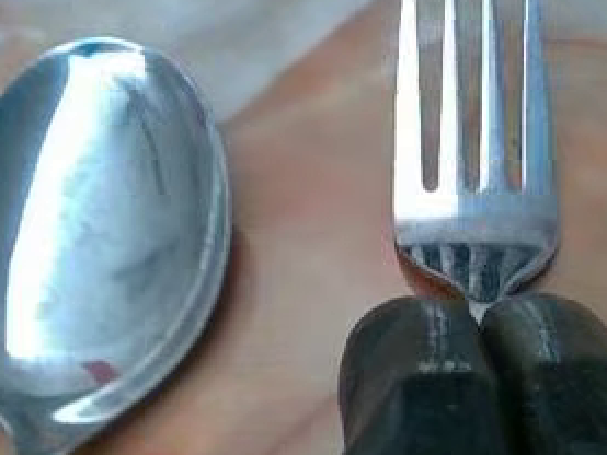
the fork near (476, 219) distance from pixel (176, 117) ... 4.6 cm
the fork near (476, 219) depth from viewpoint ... 13.1 cm
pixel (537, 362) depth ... 8.7 cm
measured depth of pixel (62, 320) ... 11.1 cm
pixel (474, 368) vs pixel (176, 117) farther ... Pixel (176, 117)
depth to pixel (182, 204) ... 12.2 cm
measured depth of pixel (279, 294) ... 12.6 cm
